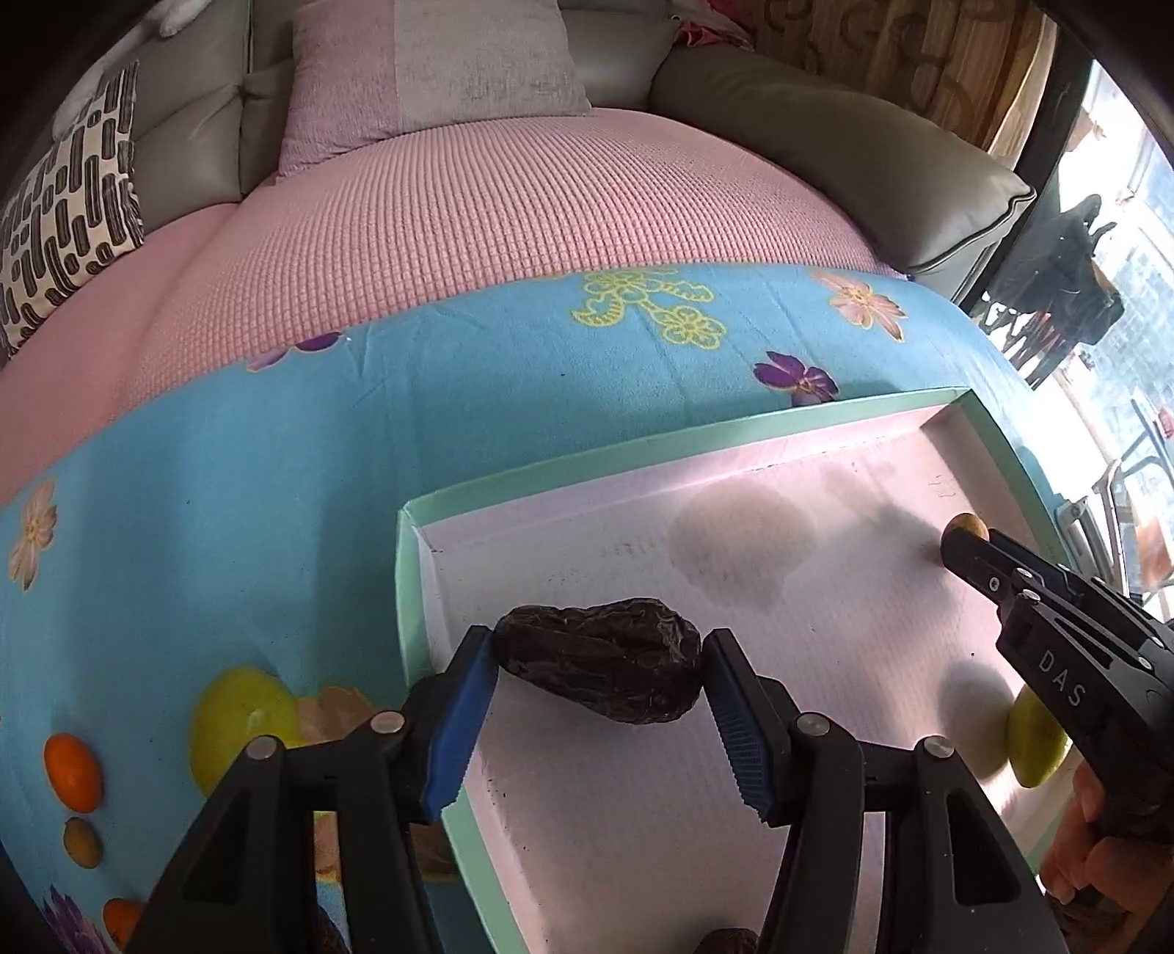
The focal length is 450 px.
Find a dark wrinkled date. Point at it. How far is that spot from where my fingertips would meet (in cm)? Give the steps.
Where the fingertips would meet: at (593, 635), depth: about 13.1 cm
Dark wrinkled date: at (625, 660), depth: about 10.0 cm
Ahead = object depth - fingertip depth = 10.0 - 13.1 = -3.1 cm
Right of the fingertips: about 0.7 cm
Down from the fingertips: about -0.2 cm
Distance = sqrt(ahead^2 + right^2 + down^2) = sqrt((-3.1)^2 + 0.7^2 + (-0.2)^2) = 3.2 cm
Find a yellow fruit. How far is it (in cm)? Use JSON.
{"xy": [242, 704], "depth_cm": 9.3}
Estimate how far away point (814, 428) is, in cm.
16.4
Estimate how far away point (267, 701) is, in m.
0.100
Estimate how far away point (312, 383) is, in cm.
17.6
